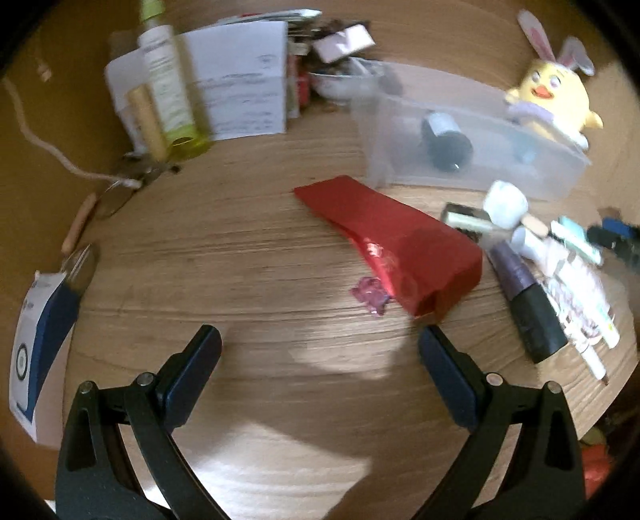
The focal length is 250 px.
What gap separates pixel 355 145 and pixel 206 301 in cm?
19.4

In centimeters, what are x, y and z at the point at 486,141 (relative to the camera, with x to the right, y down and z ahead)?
(12.4, -8.8, 13.7)

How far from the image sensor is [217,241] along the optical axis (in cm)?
15.9

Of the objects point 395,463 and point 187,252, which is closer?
point 395,463

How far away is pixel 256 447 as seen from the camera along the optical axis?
0.290 feet

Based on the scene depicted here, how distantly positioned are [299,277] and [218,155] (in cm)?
17.5

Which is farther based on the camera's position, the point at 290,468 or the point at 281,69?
the point at 281,69

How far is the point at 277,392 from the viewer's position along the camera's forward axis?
10.5cm

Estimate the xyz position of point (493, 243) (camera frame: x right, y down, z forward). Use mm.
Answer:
(128, -12, 149)

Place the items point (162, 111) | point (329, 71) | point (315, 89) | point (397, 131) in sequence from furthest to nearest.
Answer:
point (315, 89)
point (329, 71)
point (162, 111)
point (397, 131)

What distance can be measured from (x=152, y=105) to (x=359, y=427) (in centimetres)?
30.7

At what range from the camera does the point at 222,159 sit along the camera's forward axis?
222mm

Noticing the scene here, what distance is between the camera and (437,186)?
184mm

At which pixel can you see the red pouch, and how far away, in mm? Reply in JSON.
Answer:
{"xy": [394, 244], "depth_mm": 124}

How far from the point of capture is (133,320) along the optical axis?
0.125 meters

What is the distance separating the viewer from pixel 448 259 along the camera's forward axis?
11.1cm

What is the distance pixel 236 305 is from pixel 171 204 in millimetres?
126

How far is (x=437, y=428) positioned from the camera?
0.089 m
